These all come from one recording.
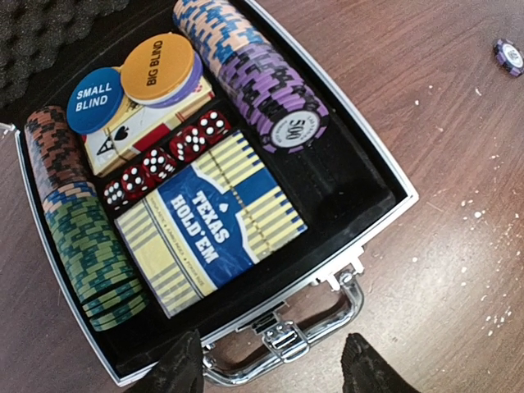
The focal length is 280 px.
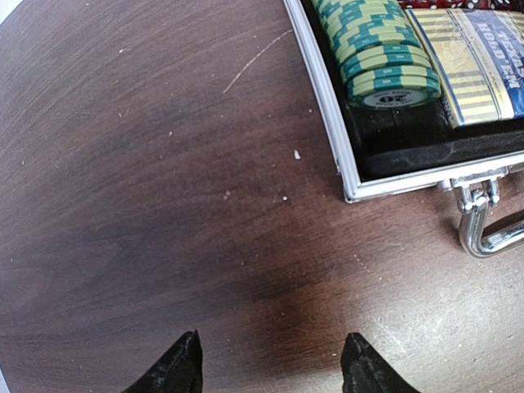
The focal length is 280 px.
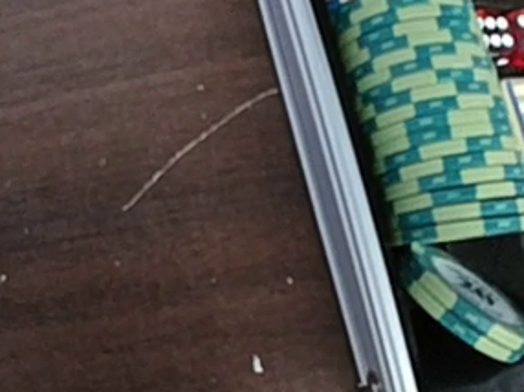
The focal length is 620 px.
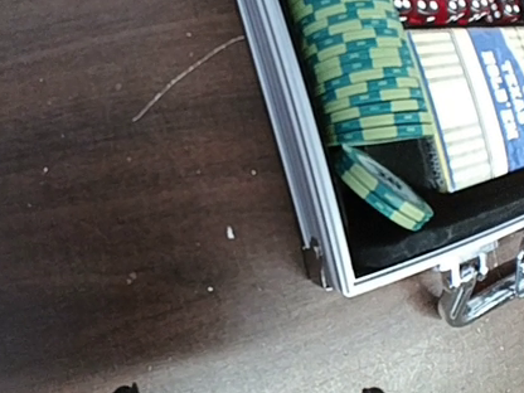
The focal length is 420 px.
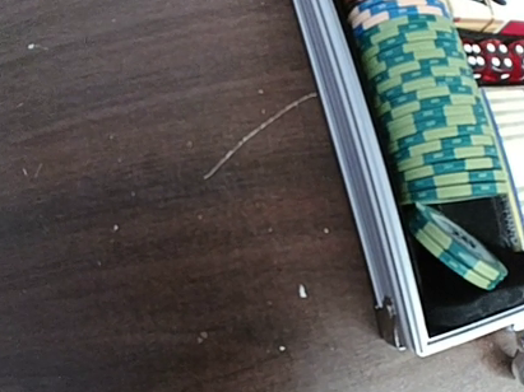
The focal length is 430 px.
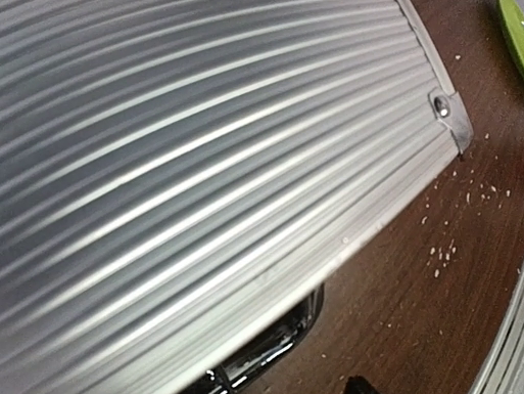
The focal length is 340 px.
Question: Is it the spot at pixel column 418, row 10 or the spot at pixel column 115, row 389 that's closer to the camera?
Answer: spot at pixel column 115, row 389

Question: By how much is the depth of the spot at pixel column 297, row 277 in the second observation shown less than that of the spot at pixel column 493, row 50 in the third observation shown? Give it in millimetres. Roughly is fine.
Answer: 44

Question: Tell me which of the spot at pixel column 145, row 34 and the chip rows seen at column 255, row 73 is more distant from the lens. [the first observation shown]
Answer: spot at pixel column 145, row 34

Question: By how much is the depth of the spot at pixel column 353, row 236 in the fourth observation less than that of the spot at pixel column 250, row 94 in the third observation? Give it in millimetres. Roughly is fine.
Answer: 43

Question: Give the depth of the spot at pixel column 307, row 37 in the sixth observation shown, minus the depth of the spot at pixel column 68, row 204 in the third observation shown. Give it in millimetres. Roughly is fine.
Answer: -97

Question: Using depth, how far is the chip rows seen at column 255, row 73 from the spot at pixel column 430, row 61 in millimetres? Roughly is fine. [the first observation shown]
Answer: 149

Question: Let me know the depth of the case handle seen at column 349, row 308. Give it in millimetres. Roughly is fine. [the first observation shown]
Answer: 140

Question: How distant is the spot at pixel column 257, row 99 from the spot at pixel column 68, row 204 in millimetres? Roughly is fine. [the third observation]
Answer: 60

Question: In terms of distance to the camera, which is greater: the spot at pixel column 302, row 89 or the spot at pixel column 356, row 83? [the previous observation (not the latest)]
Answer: spot at pixel column 302, row 89

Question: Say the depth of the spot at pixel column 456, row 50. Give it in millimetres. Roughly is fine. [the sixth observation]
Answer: 225

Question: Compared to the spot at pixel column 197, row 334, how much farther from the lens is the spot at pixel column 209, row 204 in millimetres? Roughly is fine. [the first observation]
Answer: 52

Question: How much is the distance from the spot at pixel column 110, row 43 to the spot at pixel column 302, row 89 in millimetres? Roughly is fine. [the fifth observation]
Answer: 82

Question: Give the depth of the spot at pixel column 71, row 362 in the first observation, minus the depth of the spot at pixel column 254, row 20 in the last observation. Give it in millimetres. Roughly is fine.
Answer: 103

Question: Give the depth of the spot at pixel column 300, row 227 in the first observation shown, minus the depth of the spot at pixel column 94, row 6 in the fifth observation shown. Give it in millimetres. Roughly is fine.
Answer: -31

